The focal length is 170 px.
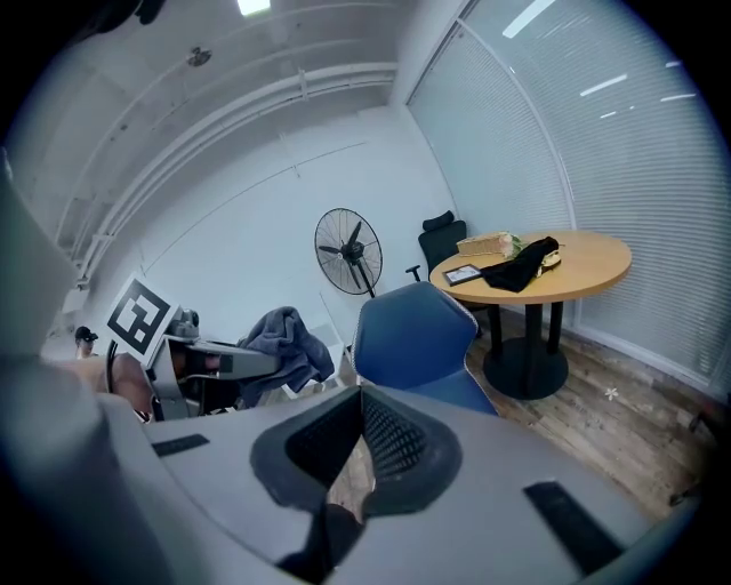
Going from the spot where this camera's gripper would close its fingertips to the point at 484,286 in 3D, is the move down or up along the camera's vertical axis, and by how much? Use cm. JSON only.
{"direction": "up", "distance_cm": 9.6}

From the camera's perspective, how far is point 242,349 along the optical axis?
0.172 metres

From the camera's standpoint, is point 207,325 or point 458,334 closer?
point 458,334

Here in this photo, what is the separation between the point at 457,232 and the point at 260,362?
1820 mm

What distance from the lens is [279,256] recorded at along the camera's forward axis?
1.597 meters

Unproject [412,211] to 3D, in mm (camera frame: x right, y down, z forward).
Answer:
(489, -915, 1666)

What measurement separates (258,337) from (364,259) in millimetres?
1303

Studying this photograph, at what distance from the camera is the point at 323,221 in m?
1.359

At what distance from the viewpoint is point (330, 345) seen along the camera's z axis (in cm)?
130.2

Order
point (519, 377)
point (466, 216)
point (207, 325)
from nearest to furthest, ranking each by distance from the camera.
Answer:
1. point (519, 377)
2. point (466, 216)
3. point (207, 325)

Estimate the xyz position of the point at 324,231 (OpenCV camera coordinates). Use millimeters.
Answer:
(-357, -587, 1416)

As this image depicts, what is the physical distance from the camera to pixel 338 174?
1.488 metres

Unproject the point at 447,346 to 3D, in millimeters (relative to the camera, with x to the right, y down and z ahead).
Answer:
(287, 169, 570)

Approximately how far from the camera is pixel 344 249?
54.93 inches

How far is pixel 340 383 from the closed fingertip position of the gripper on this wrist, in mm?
972

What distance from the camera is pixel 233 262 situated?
1.530 meters

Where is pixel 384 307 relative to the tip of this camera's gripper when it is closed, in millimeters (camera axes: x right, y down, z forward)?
(70, -22, 495)

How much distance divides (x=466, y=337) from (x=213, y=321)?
7.863ft

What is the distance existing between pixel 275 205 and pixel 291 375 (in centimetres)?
182.5

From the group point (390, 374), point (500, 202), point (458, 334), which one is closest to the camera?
point (458, 334)

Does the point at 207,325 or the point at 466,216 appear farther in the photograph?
the point at 207,325

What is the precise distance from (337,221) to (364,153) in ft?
2.986

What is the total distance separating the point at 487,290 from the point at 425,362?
0.328 metres

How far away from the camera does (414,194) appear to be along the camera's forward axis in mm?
1617

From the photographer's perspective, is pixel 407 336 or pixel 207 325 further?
pixel 207 325

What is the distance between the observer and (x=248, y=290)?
1619 mm

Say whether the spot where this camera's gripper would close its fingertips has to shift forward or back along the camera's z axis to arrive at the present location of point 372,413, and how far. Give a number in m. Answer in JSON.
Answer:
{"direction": "back", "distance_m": 0.018}
